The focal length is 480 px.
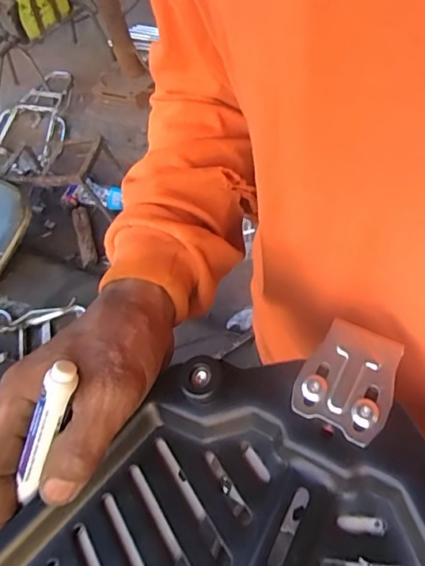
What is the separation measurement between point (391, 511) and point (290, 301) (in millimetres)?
170

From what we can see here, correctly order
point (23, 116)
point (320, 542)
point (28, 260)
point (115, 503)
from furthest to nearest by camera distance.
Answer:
point (23, 116) > point (28, 260) > point (115, 503) > point (320, 542)

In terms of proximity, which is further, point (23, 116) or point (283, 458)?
point (23, 116)

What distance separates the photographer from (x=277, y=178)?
0.806 feet

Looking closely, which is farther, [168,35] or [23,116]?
[23,116]

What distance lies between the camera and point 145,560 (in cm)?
24.7

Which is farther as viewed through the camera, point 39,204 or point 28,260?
point 39,204

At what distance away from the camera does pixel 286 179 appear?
0.241m

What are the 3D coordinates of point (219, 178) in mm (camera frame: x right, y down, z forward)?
(6, -73, 321)

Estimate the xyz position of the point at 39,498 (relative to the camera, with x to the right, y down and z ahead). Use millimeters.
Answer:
(-84, 103, 261)

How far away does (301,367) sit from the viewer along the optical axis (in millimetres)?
257

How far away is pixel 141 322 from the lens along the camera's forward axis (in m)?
0.267

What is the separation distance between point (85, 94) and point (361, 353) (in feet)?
7.451

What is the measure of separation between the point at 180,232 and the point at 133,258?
0.105 ft

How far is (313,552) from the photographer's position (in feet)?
0.748

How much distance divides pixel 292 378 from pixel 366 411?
0.128ft

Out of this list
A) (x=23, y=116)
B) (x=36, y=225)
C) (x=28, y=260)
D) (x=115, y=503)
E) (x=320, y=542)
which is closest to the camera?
(x=320, y=542)

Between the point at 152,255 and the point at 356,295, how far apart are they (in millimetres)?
122

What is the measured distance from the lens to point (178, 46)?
1.008 ft

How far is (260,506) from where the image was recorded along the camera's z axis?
24.4 cm

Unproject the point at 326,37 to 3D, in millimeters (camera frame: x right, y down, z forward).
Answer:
(42, -91, 165)

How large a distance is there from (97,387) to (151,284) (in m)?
0.067

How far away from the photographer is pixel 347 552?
0.228 m
